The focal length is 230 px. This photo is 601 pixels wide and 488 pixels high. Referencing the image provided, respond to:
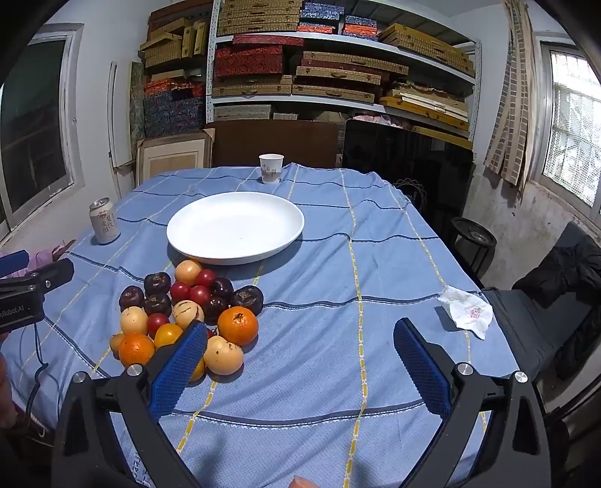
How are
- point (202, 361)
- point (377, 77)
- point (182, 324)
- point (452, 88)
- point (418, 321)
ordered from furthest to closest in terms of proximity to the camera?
point (452, 88) → point (377, 77) → point (418, 321) → point (182, 324) → point (202, 361)

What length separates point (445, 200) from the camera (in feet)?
4.730

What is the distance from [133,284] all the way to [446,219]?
1.866m

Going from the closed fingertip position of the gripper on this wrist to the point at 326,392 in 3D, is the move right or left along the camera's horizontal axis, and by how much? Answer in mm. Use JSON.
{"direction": "right", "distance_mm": 23}

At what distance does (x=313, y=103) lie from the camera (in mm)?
1306

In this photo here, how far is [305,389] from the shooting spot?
201mm

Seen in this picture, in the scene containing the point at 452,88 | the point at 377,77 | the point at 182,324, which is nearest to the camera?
the point at 182,324

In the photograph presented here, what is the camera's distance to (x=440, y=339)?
24.6 centimetres

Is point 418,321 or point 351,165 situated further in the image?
point 351,165

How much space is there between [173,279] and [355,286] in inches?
10.85

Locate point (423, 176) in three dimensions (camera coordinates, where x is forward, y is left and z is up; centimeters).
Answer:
(135.8, -83.2, 54.3)

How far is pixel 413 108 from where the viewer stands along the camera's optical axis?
1149mm

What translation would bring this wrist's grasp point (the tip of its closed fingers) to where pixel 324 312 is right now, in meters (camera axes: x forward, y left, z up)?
(0.161, -0.028, -0.036)

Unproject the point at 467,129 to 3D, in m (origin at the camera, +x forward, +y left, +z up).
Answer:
(1.184, -1.220, 0.931)

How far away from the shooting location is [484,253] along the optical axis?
1226 millimetres

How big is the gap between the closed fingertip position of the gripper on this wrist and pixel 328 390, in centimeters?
12.2

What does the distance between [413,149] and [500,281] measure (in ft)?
3.433

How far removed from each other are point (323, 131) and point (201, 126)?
87.1 cm

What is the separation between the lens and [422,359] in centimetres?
7.7

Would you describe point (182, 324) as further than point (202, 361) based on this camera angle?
Yes

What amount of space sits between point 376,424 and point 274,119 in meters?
1.590

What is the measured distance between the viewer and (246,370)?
0.707 feet

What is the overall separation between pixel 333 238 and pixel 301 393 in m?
0.279

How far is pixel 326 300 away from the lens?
0.308 meters

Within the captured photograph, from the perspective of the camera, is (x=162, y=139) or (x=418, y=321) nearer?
(x=418, y=321)

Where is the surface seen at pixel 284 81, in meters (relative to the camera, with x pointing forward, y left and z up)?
(1.142, 0.111, 1.093)

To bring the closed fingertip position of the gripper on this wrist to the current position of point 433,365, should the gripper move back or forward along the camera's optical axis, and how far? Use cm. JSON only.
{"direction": "back", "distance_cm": 6.0}
